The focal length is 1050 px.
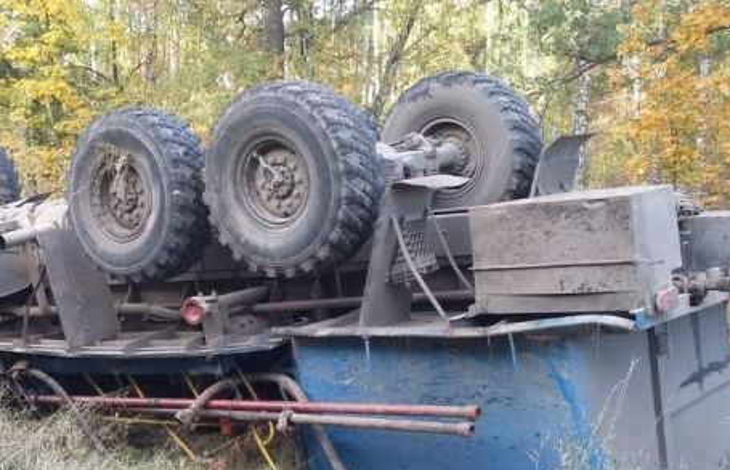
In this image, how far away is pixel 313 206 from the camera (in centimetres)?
486

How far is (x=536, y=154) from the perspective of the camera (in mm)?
5788

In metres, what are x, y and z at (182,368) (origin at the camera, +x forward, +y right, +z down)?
(5.51, -0.97, 0.71)

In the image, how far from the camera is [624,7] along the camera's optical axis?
12446mm

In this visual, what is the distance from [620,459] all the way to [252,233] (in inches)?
77.6

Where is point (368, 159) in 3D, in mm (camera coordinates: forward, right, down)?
(4867, 14, -348)

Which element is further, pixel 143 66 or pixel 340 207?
pixel 143 66

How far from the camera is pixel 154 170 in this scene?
5365 mm

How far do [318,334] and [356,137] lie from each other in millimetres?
947

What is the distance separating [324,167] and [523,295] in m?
1.08

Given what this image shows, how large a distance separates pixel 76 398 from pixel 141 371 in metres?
0.64

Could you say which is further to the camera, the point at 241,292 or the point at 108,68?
the point at 108,68

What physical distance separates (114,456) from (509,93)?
297 cm

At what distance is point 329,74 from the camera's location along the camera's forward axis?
55.2ft

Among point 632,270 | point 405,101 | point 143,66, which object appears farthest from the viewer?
point 143,66

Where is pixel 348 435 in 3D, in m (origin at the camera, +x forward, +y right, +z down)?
(5.09, -0.08, 0.97)

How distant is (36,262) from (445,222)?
2494 mm

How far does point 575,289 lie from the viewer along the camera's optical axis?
4344 millimetres

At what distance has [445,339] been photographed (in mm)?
4639

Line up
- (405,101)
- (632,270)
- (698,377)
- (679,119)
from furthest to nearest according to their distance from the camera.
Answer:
(679,119) > (405,101) > (698,377) > (632,270)

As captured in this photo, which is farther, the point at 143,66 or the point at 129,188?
the point at 143,66

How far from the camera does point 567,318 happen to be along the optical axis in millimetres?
4272

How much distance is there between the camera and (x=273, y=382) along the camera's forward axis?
5497 mm
